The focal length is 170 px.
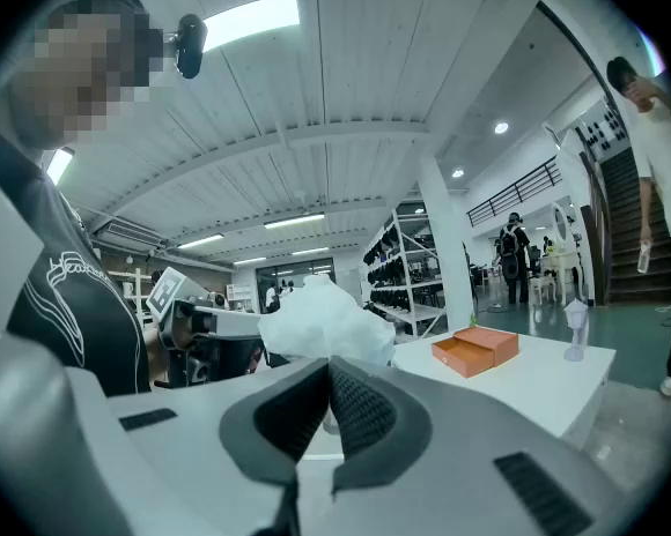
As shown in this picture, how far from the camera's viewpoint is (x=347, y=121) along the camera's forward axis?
161.8 cm

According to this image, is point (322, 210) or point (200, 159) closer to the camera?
point (200, 159)

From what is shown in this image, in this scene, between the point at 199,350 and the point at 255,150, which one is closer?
the point at 199,350

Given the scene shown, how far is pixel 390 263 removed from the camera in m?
2.31

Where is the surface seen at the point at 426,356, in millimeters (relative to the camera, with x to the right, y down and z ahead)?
(401, 386, 669)

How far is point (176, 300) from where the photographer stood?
0.538 ft

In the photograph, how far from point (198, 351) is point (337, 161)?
2.67 m

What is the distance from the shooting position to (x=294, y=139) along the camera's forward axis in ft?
5.21

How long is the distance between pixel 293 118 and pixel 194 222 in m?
2.98

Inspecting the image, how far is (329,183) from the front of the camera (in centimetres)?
277.6

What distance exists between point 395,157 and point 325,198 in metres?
1.46

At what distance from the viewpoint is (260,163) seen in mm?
2030

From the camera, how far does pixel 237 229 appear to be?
3435 millimetres

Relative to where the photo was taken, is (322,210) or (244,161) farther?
(322,210)

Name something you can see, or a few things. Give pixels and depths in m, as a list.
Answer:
- box (474, 351): 0.539 m

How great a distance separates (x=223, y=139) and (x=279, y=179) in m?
1.06

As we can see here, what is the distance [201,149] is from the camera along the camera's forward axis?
1.49m

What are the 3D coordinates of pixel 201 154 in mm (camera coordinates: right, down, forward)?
(-1565, -1362, 1550)
